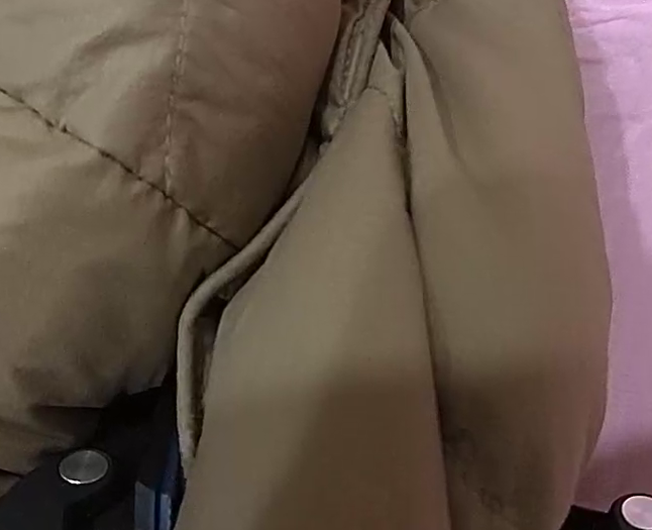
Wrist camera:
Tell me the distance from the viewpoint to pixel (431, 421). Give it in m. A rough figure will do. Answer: 0.07
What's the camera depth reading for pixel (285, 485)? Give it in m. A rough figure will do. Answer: 0.06
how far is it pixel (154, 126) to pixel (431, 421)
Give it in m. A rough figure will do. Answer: 0.05
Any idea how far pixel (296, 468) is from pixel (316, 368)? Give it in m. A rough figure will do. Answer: 0.01
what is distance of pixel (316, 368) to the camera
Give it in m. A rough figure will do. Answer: 0.07
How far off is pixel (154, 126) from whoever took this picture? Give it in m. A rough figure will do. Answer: 0.08
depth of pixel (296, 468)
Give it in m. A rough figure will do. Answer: 0.06
